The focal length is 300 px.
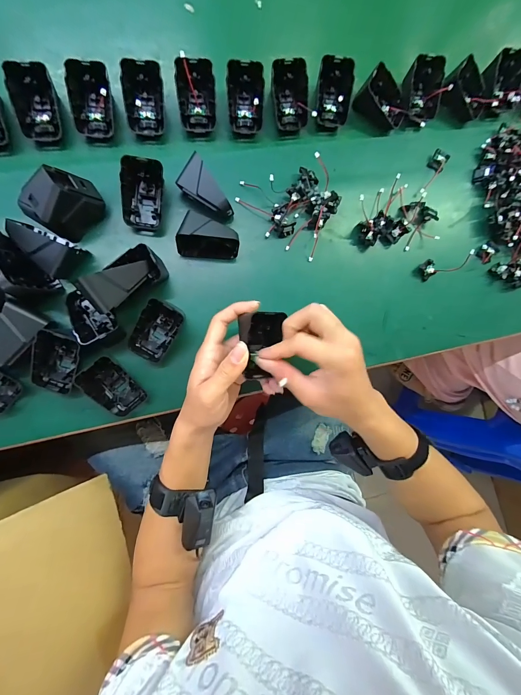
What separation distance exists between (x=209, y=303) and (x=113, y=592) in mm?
374

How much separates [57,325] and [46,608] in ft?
1.015

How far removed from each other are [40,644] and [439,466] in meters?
0.484

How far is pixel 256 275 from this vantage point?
385mm

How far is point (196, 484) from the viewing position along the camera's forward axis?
35.3 centimetres

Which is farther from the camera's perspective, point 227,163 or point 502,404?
point 502,404

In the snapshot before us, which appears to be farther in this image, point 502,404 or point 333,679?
point 502,404

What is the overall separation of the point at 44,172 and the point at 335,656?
47.3 centimetres

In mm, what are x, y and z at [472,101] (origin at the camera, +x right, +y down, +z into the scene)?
(297, -346, 425)

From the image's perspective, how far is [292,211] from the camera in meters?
0.380

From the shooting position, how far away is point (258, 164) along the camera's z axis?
14.84 inches

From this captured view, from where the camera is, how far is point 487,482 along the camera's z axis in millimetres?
1293

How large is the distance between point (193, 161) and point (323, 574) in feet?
1.448

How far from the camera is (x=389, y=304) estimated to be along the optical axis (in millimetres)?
404

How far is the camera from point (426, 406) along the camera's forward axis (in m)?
0.981

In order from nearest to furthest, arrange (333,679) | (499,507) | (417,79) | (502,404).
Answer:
(333,679) < (417,79) < (502,404) < (499,507)

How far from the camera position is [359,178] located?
0.405 metres

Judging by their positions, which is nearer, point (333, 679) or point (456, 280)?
point (333, 679)

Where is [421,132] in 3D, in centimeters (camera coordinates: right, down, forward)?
(23.0, -30.6, 43.1)

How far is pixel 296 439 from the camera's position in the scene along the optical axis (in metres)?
0.478

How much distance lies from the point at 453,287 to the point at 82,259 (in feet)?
1.546

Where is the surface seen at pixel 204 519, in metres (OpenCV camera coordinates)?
(-0.058, 0.179, 0.315)

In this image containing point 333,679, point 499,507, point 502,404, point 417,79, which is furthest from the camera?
point 499,507
